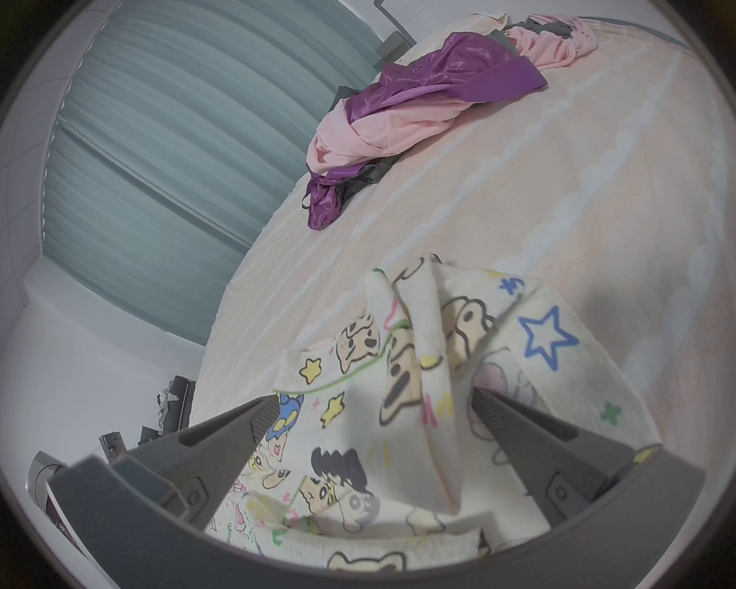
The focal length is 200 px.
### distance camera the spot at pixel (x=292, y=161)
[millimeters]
1192 millimeters.

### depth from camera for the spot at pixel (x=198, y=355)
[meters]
It's about 1.914 meters away.

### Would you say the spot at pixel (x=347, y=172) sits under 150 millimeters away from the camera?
Nope

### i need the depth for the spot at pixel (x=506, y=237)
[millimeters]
Approximately 103 millimeters.

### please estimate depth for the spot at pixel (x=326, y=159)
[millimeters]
The camera is 253 millimeters from the spot at pixel (x=326, y=159).

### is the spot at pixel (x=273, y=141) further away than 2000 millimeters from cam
Nope

